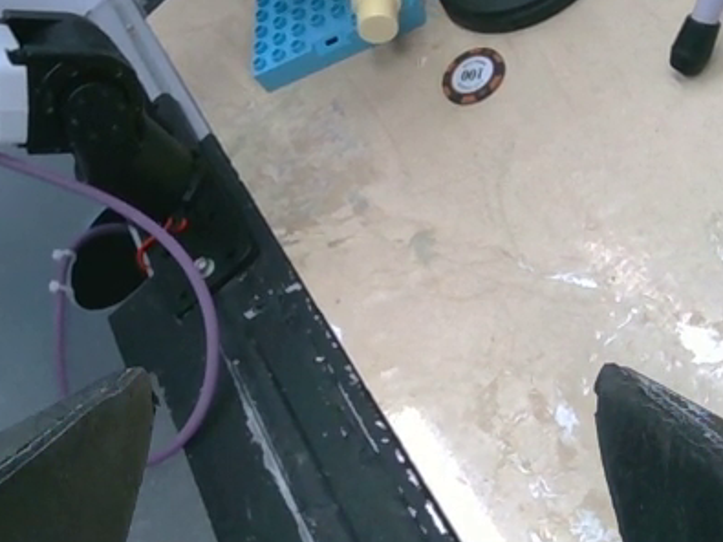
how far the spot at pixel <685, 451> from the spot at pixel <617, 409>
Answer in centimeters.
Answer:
3.0 centimeters
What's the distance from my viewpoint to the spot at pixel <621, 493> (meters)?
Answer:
0.131 meters
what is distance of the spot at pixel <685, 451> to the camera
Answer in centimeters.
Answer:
10.4 centimeters
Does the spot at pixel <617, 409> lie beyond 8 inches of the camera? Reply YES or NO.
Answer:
NO
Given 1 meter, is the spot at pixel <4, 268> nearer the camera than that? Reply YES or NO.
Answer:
YES
